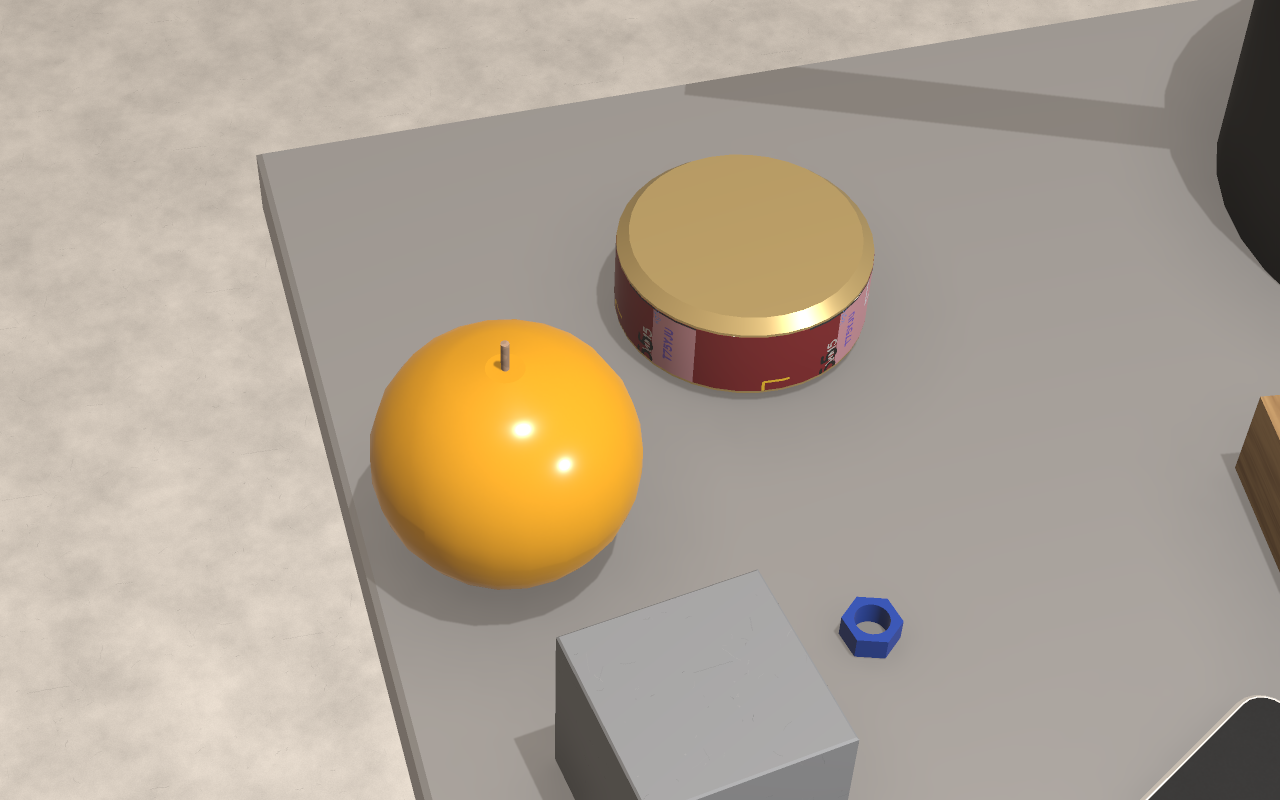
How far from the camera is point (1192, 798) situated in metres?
0.624

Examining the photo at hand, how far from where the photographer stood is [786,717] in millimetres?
576

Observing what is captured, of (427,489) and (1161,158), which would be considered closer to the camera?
(427,489)

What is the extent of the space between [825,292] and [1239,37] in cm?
25.2

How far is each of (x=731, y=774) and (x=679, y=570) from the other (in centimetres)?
12.6

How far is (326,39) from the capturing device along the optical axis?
7.550 ft

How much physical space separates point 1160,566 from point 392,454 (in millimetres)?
239

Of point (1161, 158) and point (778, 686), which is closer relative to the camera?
point (778, 686)

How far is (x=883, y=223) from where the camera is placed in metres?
0.788

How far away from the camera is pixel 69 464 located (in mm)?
1911

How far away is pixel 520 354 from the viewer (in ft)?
2.094

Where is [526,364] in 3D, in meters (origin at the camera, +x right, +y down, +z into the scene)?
(-0.032, -0.010, 0.636)

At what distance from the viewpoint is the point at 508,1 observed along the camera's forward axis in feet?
7.720

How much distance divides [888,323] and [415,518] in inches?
7.84

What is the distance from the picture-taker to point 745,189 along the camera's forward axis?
74.5 cm

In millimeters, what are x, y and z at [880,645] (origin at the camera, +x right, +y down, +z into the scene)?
(71, 72, 657)

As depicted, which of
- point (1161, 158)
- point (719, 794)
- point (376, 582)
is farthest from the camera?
point (1161, 158)

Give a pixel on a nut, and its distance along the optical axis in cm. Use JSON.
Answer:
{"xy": [874, 614], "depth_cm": 66.8}
